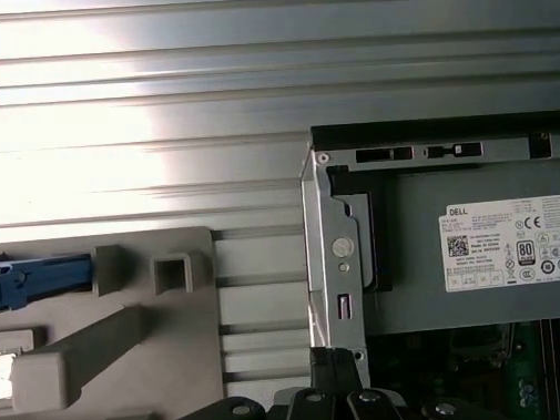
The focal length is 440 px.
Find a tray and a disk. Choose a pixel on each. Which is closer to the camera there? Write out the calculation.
Tray: pixel (170, 374), depth ~ 35.9 cm
Disk: pixel (3, 289), depth ~ 22.2 cm
Comparison: 22.2 < 35.9
Closer to the camera: disk
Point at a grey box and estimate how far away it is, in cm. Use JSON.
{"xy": [413, 260], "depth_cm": 21.5}
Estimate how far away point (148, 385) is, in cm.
35.8
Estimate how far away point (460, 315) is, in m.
0.215
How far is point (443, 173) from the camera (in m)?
0.217
